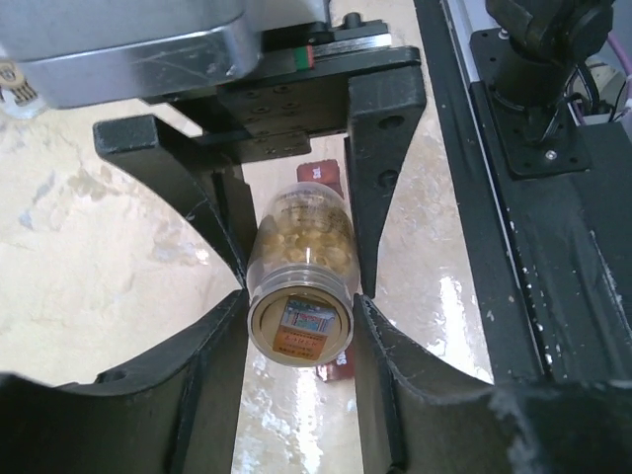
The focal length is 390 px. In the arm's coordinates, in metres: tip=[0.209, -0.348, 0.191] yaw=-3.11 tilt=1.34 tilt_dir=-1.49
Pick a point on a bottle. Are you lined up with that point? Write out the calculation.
Bottle: pixel (303, 269)
Where the gripper would land if lowered straight down: (301, 303)
Offset right in the picture ≈ 0.003 m
Offset up in the picture ≈ 0.009 m
Picture right, in the arm's axes = (cos(yaw), sin(yaw)) = (cos(-3.11), sin(-3.11)) = (-1.000, -0.032)
Picture up, in the arm's axes = (-sin(yaw), cos(yaw)) = (0.032, -1.000)
Move = offset right × picture right + offset up × picture up = 0.003 × (-1.000, -0.032) + 0.009 × (0.032, -1.000) = (-0.003, -0.009) m
Target = tip + move = (0.209, -0.348) + (-0.003, -0.009) = (0.206, -0.357) m
Length of the move = √((-0.003)² + (-0.009)²) = 0.009 m
Lined up (within 0.02 m)? 0.009 < 0.02, so yes
